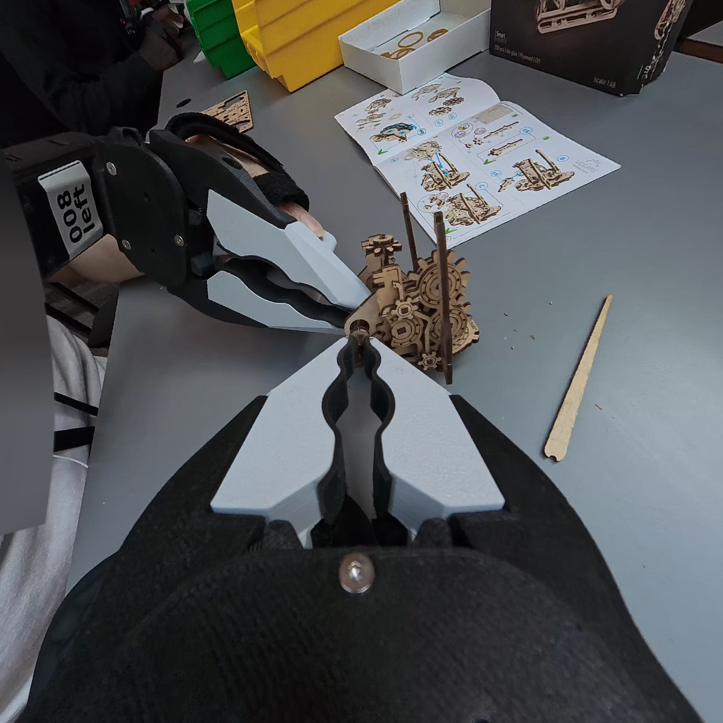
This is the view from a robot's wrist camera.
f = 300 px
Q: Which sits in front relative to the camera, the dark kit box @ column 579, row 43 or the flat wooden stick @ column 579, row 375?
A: The flat wooden stick.
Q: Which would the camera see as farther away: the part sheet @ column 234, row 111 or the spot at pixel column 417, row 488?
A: The part sheet @ column 234, row 111.
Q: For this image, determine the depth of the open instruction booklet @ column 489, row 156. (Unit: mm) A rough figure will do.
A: 266 millimeters.
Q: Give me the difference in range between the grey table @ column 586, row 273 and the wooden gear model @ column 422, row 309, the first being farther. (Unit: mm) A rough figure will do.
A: 46 millimeters.
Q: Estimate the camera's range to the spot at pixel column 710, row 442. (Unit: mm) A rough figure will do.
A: 133 millimeters.
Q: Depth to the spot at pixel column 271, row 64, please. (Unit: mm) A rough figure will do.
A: 436 millimeters.
